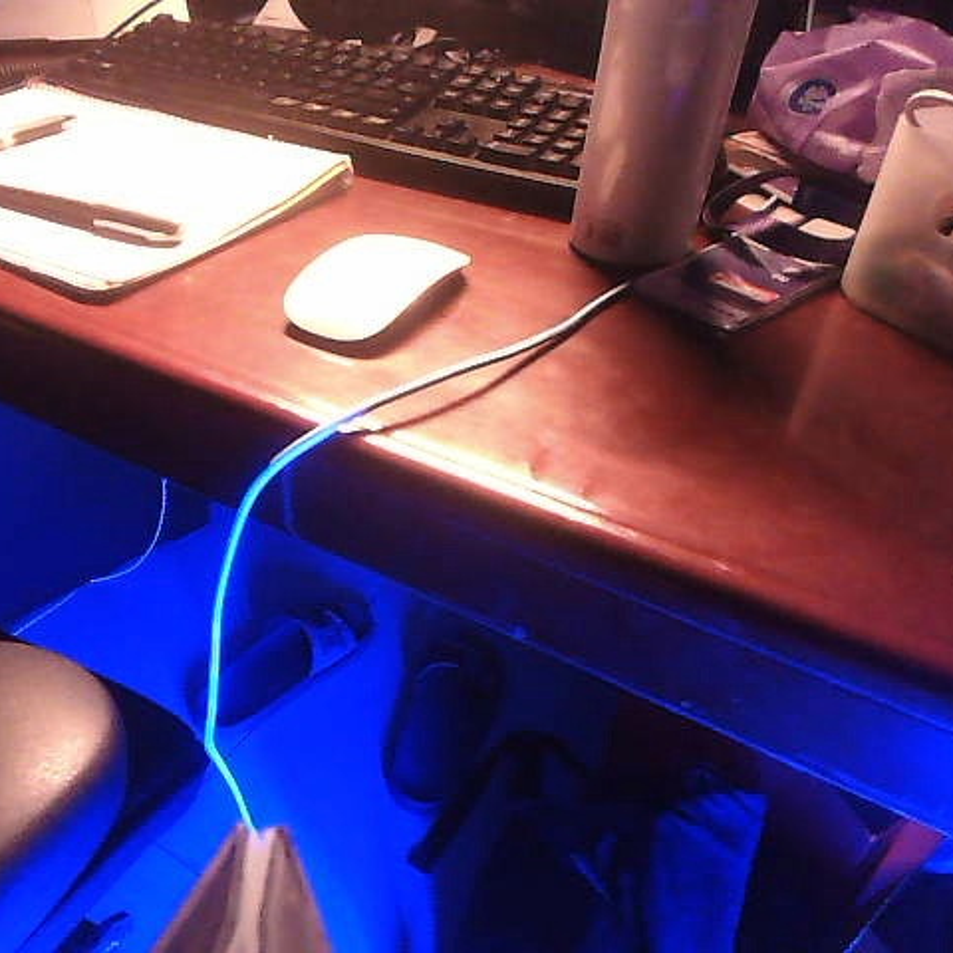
<question>The mouse: nearer than 30 inches to the end effector's fingertips?</question>
<answer>Yep</answer>
